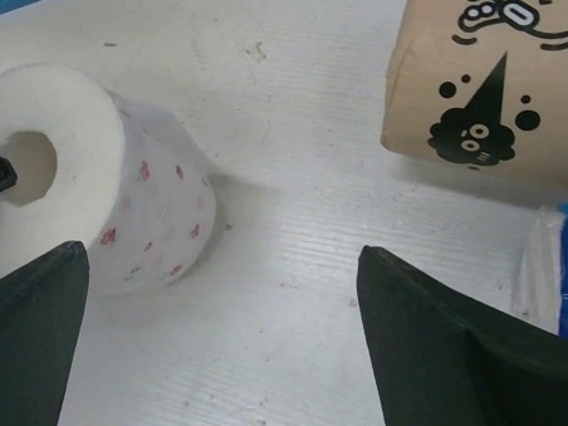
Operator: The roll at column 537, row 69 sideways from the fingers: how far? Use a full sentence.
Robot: Laterally, the roll at column 537, row 69 lies away from the gripper tips by 133 mm to the right.
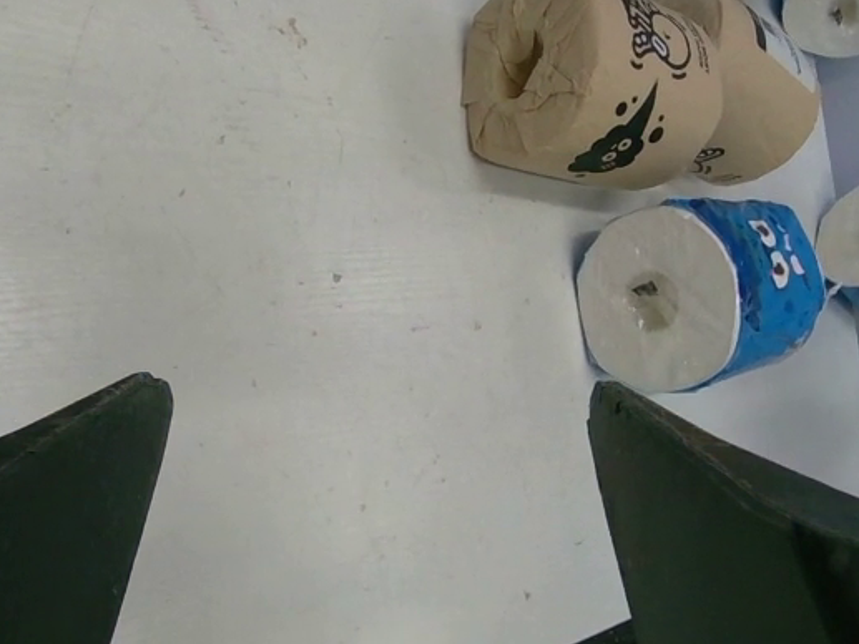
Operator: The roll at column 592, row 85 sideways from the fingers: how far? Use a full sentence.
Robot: Laterally, the roll at column 592, row 85 lies away from the gripper tips by 97 mm to the right.
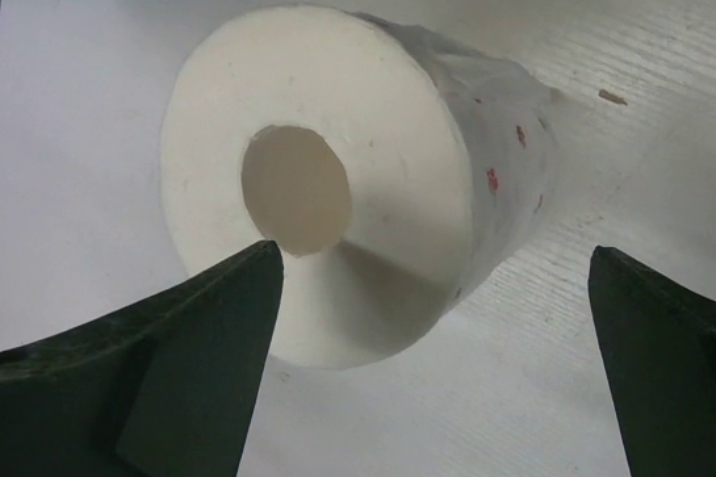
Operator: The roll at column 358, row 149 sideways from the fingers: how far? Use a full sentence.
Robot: Laterally, the roll at column 358, row 149 lies away from the gripper tips by 21 mm to the left.
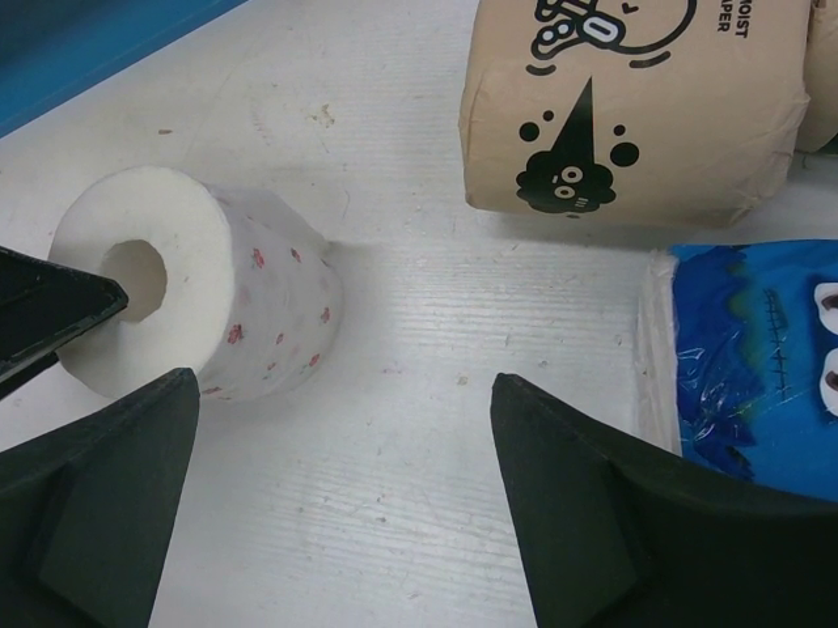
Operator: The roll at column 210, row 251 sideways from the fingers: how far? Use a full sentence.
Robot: Laterally, the roll at column 210, row 251 lies away from the gripper tips by 58 mm to the left.
